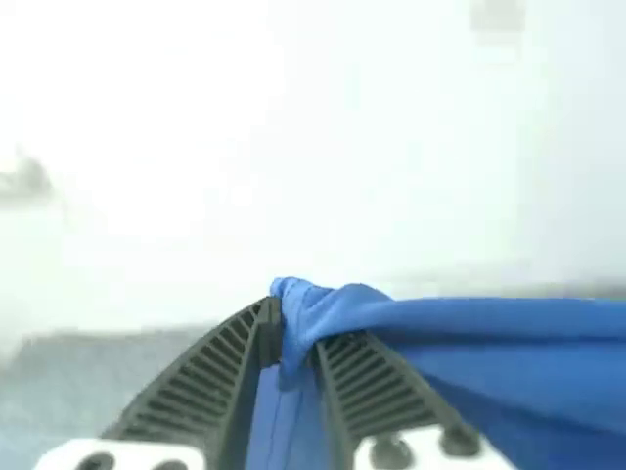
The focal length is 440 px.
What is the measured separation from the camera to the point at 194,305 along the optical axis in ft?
2.150

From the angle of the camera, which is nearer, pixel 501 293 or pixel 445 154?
pixel 445 154

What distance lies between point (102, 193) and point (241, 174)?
18.1cm

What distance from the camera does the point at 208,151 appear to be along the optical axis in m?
0.548

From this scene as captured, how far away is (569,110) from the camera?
53.5 centimetres

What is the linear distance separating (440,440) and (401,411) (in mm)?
13

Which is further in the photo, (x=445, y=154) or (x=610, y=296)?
(x=610, y=296)

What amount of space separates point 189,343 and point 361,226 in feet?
0.986

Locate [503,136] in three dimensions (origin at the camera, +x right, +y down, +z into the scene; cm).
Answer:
(23.7, -12.3, 55.0)

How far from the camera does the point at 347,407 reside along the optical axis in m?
0.090

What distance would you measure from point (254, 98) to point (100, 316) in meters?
0.404

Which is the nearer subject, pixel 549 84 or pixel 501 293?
pixel 549 84

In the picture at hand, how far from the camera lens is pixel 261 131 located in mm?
538

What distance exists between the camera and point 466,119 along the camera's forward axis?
1.770 ft

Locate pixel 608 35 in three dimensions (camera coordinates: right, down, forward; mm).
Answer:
(337, -227, 499)

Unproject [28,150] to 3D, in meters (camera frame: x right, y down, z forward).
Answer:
(-0.346, -0.105, 0.541)

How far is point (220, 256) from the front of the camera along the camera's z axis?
61.9 cm

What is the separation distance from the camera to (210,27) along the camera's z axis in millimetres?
482

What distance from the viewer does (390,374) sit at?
97 mm

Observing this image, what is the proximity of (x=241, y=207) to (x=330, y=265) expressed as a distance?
0.151 m

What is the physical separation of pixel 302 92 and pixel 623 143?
40.5 centimetres
